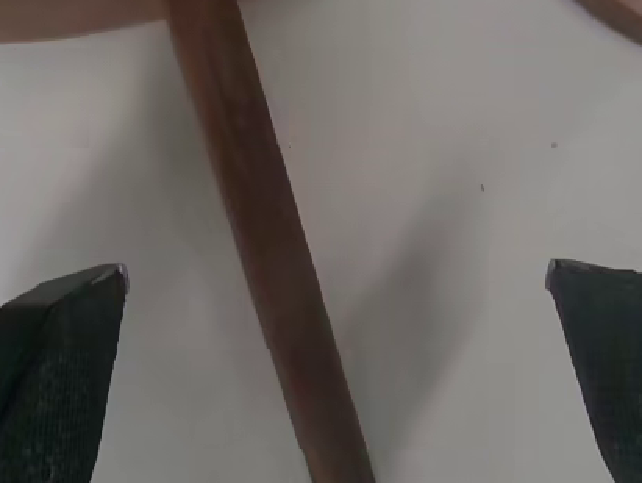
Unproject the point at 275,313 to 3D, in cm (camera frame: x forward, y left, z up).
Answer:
(11.1, 0.8, -1.3)

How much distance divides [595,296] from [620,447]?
0.021 m

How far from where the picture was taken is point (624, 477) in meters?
0.084

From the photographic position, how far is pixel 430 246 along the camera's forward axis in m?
0.148

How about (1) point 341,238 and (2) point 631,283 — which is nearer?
(2) point 631,283

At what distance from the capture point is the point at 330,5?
0.468 feet

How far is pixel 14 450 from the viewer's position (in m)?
0.062

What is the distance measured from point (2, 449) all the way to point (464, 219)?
11.4cm

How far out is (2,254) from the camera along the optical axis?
14.1 centimetres

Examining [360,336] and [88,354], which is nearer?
[88,354]

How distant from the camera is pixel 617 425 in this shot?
8.5cm

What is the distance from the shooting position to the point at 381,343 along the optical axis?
0.147 metres

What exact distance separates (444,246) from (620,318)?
0.216 feet

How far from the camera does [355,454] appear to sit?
0.366 feet

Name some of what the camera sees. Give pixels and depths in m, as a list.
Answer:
- rod [267, 260]: 0.109 m

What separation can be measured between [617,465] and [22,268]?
0.125 meters

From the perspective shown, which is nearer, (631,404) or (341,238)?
(631,404)

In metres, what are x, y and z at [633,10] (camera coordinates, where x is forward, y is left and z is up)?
(0.140, -0.070, 0.052)
